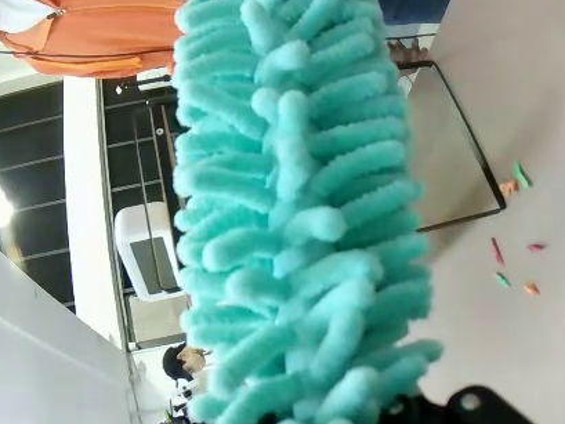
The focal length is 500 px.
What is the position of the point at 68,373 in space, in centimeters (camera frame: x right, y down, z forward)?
(-179.0, 134.8, 372.9)

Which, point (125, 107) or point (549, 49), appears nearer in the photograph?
point (549, 49)

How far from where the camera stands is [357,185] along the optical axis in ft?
0.372

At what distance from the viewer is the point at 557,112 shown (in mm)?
380

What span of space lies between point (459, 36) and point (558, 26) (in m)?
0.162

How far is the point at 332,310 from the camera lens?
10.3 centimetres

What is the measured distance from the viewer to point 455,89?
53.9 cm

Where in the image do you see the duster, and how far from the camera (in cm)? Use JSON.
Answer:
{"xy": [285, 165], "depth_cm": 10.9}

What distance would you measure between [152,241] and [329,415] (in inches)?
19.60

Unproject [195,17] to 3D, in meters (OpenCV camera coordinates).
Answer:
(-0.024, -0.054, 0.129)

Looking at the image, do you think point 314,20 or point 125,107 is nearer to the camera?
point 314,20

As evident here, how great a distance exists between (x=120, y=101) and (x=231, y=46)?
6.727m

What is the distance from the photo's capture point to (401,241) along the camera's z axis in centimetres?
11.3

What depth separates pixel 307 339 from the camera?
0.104 metres

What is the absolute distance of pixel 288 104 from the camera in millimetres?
110

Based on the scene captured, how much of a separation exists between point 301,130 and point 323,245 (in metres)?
0.026

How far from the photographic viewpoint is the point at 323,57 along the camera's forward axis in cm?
11.7

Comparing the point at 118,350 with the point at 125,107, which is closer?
the point at 118,350
